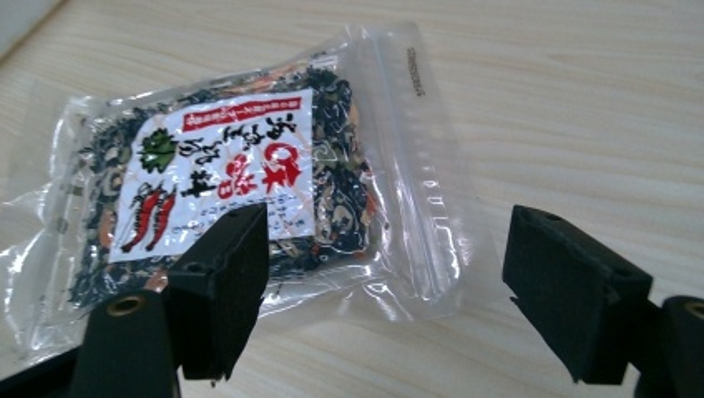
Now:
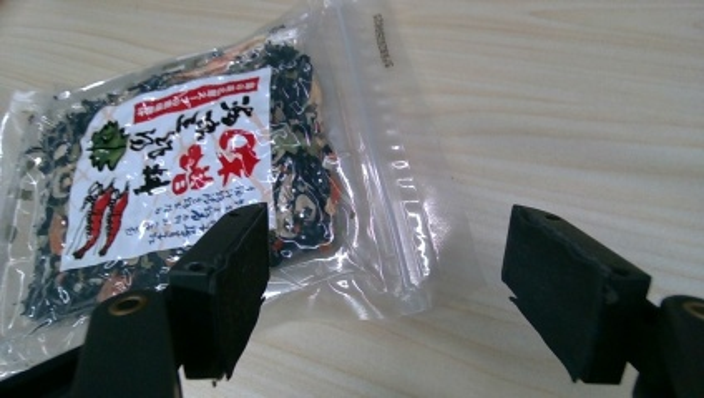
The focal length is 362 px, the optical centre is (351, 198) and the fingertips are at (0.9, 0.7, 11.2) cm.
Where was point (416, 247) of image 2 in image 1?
[444, 259]
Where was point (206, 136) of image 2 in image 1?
[252, 147]
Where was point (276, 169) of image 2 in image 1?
[316, 181]
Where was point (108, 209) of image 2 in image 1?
[156, 209]
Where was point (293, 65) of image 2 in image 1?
[333, 88]
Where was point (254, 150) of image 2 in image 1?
[297, 162]
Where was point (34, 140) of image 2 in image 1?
[85, 141]
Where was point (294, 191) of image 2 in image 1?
[333, 202]
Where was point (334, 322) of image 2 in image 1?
[366, 323]
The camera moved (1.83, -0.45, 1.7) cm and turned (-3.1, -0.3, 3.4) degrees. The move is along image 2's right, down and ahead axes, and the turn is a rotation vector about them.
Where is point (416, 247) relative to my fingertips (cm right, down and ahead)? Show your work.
Same point in image 1: (444, 259)
Lens distortion: small
Corrected for the turn = (444, 259) rotated by (3.1, 0.3, -3.4) degrees = (448, 233)
Disparity in x = 448 - 416 = 32 px
Pixels from centre = 448 - 351 = 97 px
Depth = (focal length * move right - pixels from centre * move ahead) / disparity = (362 * 1.83 - 97 * 1.7) / 32 = (662.46 - 164.9) / 32 = 497.56 / 32 = 15.5 cm
Right of the camera = (x - centre x) * depth / focal length = (416 - 351) * 15.5 / 362 = 2.8 cm
Down from the camera = (y - centre y) * depth / focal length = (247 - 198) * 15.5 / 362 = 2.1 cm
Offset = (right, down, depth) - fingertips = (2.8, 2.1, 15.5) - (0.9, 0.7, 11.2) = (1.9, 1.4, 4.3) cm
Between the fingers? no
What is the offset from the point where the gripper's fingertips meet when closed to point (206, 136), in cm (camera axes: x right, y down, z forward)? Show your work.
Same point in image 1: (252, 147)
Lens distortion: small
Corrected for the turn = (252, 147) rotated by (3.1, 0.3, -3.4) degrees = (250, 133)
Disparity in x = 250 - 206 = 44 px
Pixels from centre = 250 - 351 = -101 px
Depth = (focal length * move right - pixels from centre * move ahead) / disparity = (362 * 1.83 - (-101) * 1.7) / 44 = (662.46 - (-171.7)) / 44 = 834.16 / 44 = 19.0 cm
Right of the camera = (x - centre x) * depth / focal length = (206 - 351) * 19.0 / 362 = -7.6 cm
Down from the camera = (y - centre y) * depth / focal length = (136 - 198) * 19.0 / 362 = -3.3 cm
Offset = (right, down, depth) - fingertips = (-7.6, -3.3, 19.0) - (0.9, 0.7, 11.2) = (-8.5, -4.0, 7.8) cm
Between the fingers? no
